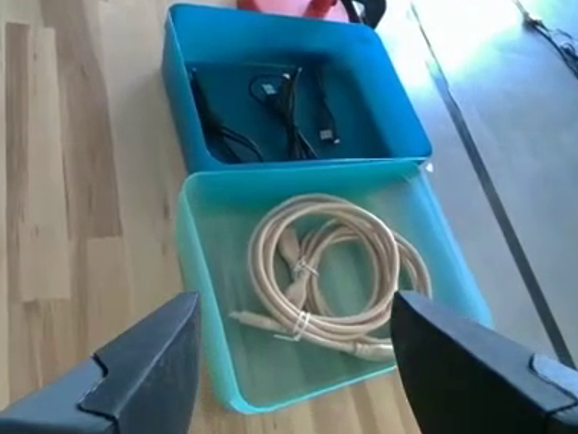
How far ahead, along the approach direction, is the teal bin at pixel (269, 370) from the gripper fingers?
246 millimetres
lateral/vertical alignment correction for the teal bin at pixel (269, 370)
left by 2 millimetres, then down by 202 millimetres
